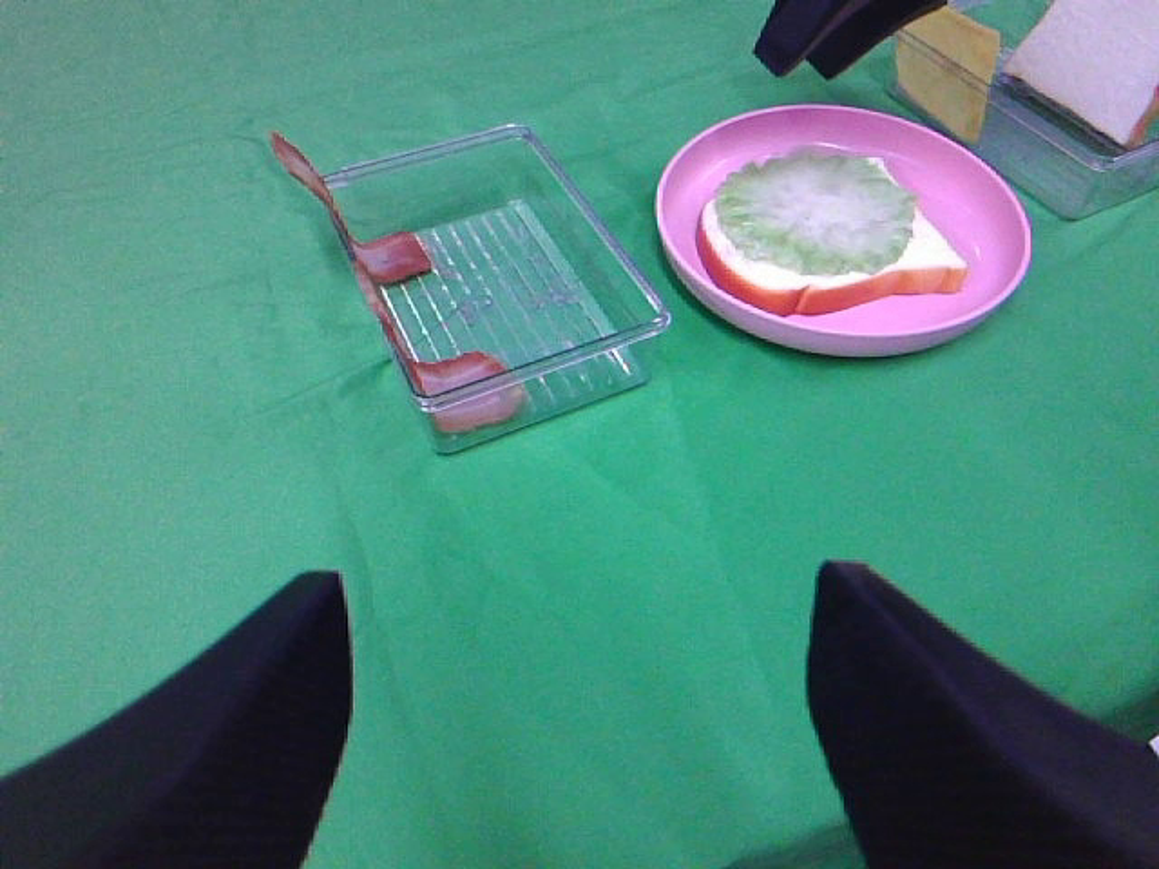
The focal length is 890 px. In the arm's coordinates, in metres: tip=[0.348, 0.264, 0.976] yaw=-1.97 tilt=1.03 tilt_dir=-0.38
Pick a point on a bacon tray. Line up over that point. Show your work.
Bacon tray: pixel (544, 272)
Where the gripper would land: below the picture
Error right in the picture ≈ -0.018 m
Error up in the picture ≈ 0.335 m
Picture right, in the arm's axes = (cos(yaw), sin(yaw)) = (cos(-1.97), sin(-1.97)) = (-0.389, -0.921)
Picture up, in the arm's axes = (-sin(yaw), cos(yaw)) = (0.921, -0.389)
Move = error right × picture right + error up × picture up = -0.018 × (-0.389, -0.921) + 0.335 × (0.921, -0.389) = (0.316, -0.114) m
Target = tip + move = (0.348, 0.264) + (0.316, -0.114) = (0.664, 0.150) m
Length of the move = √(0.316² + (-0.114)²) = 0.336 m
Lined up before the move (within 0.02 m)? 0.336 ≥ 0.02, so no
